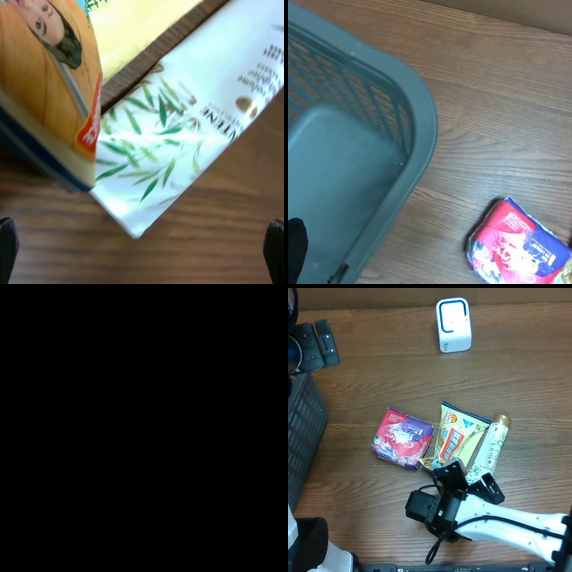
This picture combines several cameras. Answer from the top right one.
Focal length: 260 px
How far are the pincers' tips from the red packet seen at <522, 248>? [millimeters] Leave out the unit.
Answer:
346
